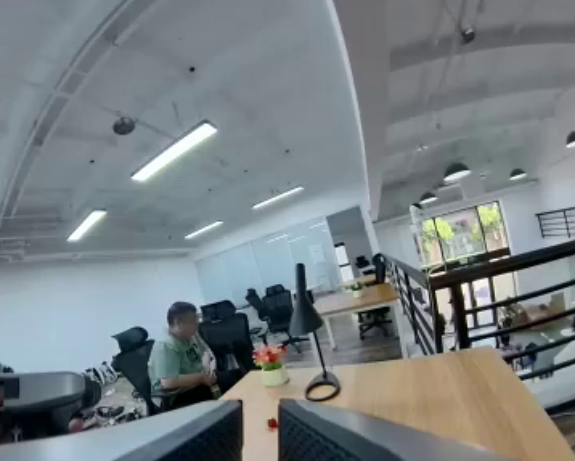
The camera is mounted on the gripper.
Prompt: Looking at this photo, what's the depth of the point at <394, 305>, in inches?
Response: 85.2 in.

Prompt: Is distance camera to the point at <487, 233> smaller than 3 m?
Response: No.

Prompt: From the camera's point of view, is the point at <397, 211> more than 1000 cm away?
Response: No.

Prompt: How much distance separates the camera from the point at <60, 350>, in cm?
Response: 311.1 cm.

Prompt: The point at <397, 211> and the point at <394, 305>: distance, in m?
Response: 5.120 m.

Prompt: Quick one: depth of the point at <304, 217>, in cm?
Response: 604.4 cm.

